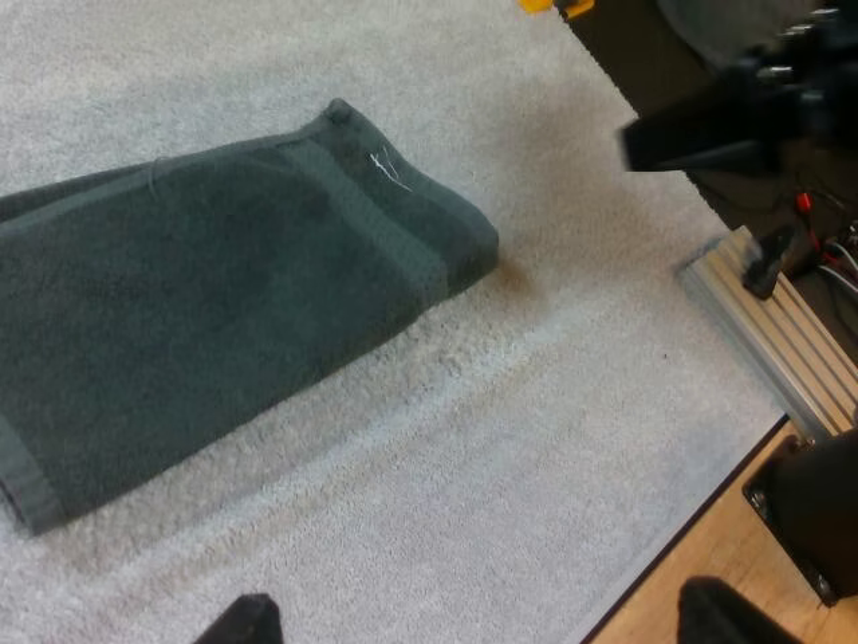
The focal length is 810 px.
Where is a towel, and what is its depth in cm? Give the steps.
Pixel: (203, 289)
Endpoints: (136, 165), (274, 405)
Size in the image = √((274 - 136)² + (405 - 165)²) = 277 px
Physical size ≈ 13.8 cm
Distance from the camera = focal length · physical size / size in the image = 810 · 13.8 / 277 = 40.4 cm
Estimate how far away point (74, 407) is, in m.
0.340
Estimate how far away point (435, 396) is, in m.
0.437
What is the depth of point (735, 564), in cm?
49.0
